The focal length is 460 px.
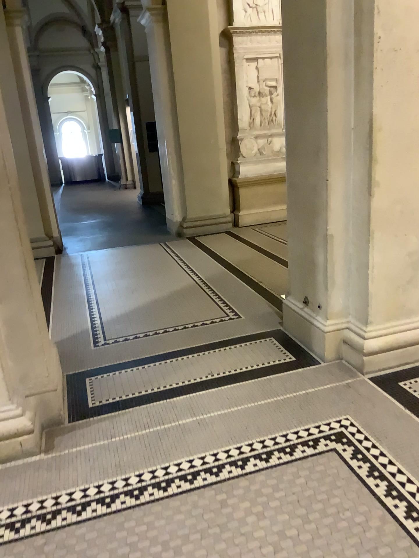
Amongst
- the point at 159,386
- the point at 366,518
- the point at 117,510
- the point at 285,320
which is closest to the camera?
the point at 366,518

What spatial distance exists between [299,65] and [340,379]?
6.27 ft

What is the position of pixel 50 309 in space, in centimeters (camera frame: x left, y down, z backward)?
(150, 35, -439)

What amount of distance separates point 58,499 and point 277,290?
292 cm

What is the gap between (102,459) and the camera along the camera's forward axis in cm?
228

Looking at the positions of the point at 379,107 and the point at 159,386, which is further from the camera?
the point at 159,386

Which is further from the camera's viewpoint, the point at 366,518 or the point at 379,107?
the point at 379,107

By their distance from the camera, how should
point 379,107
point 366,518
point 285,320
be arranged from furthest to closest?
point 285,320 > point 379,107 > point 366,518

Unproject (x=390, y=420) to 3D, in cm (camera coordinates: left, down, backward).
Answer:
(-94, 76, -239)

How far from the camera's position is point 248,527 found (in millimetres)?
1831

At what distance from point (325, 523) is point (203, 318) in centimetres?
225

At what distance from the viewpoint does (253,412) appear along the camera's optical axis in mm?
2568

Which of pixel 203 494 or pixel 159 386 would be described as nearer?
pixel 203 494

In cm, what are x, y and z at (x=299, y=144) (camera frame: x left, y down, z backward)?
(-57, -82, -294)

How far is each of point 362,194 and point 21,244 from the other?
194cm

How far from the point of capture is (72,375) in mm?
3172

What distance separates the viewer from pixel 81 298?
4.60 m

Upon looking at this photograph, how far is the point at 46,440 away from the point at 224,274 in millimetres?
2807

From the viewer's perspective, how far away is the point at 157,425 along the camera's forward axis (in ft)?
8.30

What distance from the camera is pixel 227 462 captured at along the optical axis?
86.3 inches

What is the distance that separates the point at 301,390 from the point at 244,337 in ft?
2.78

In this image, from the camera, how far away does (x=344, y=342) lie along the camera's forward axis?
9.69ft

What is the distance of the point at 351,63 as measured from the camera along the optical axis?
2539 millimetres
